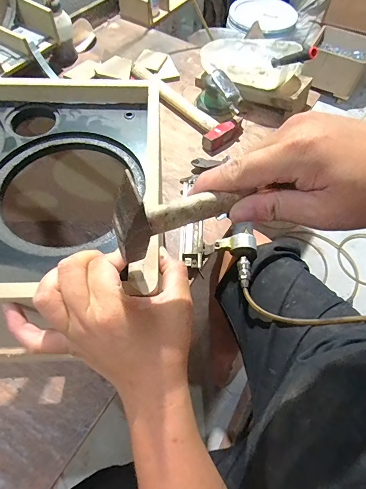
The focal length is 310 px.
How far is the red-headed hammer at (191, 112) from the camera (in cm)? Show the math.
Opposite edges: (131, 73), (242, 132)
Physical size across the view ~ 33.0 cm
Size in pixels = sqrt((242 - 131)**2 + (132 - 73)**2) = 126 px
Distance = focal length * physical size / size in pixels = 310 * 33.0 / 126 = 81.2 cm
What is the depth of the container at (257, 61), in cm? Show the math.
Opposite edges: (200, 62), (302, 65)
Physical size across the view ~ 26.3 cm
Size in pixels = sqrt((302 - 200)**2 + (65 - 62)**2) = 102 px
Distance = focal length * physical size / size in pixels = 310 * 26.3 / 102 = 79.9 cm
